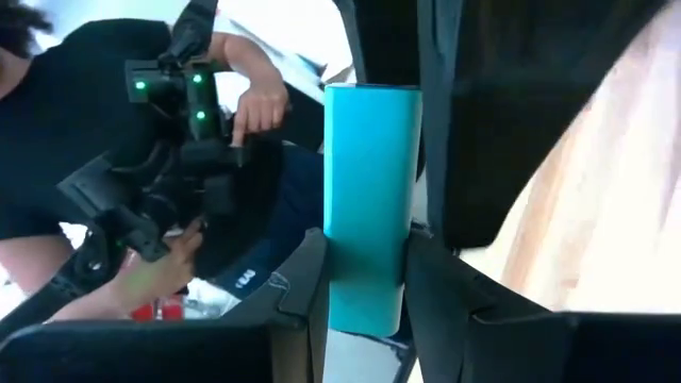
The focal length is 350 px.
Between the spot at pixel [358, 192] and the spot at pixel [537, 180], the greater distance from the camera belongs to the spot at pixel [537, 180].
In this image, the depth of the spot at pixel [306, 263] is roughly 0.081 m.
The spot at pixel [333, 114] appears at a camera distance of 0.086 m.
